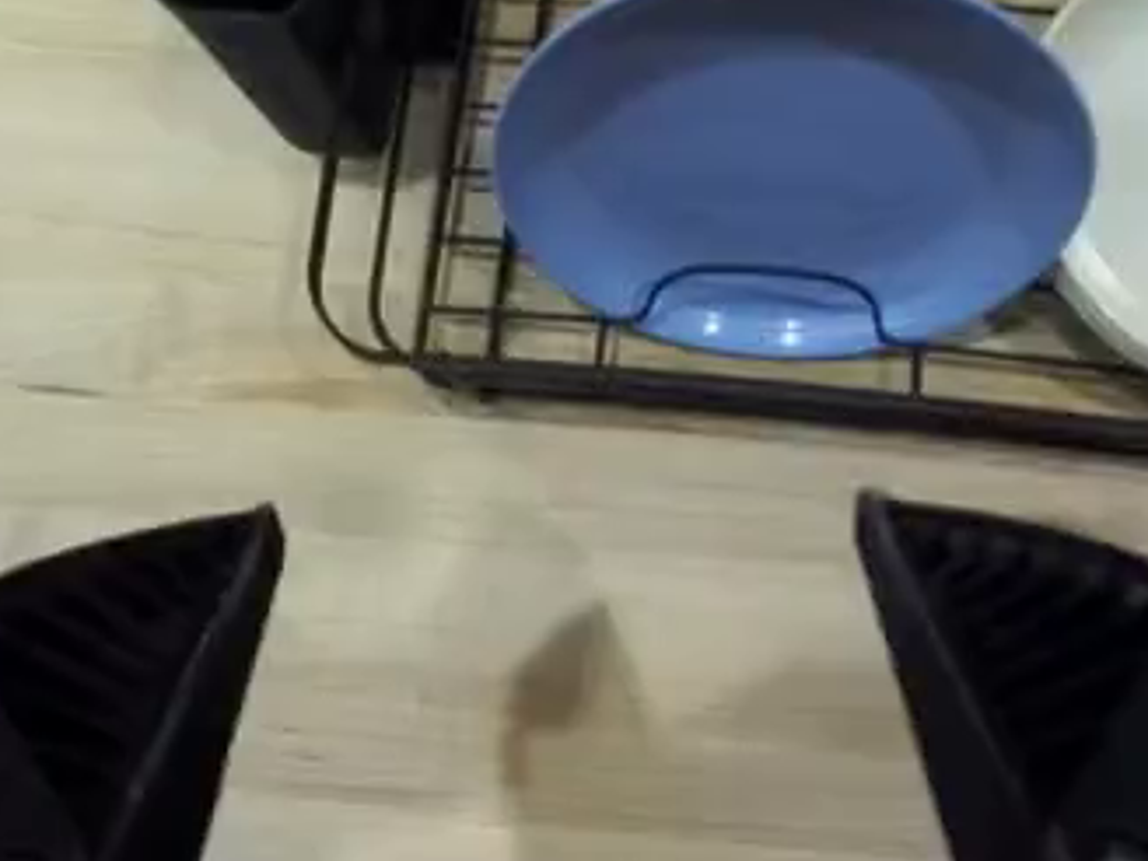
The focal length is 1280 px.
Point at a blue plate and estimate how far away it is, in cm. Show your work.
Location: (796, 134)
Endpoints: (495, 155), (1093, 155)
Size in the image = 1093 - 495 = 598 px
Real size ≈ 17.2 cm
Depth = focal length * real size / size in the image = 1280 * 17.2 / 598 = 36.8 cm
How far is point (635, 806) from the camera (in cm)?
42.8
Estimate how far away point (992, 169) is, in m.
0.387
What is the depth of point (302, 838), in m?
0.434
